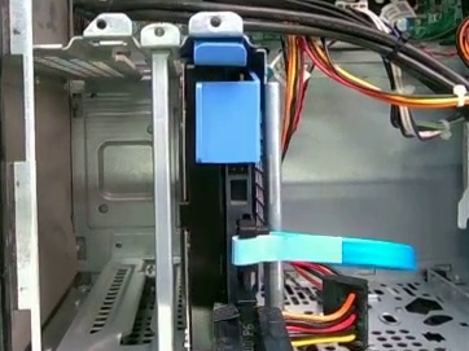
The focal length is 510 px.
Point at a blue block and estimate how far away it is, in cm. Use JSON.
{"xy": [227, 106], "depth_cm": 16.4}
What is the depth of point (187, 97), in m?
0.168
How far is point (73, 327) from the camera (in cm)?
21.5
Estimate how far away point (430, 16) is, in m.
0.312
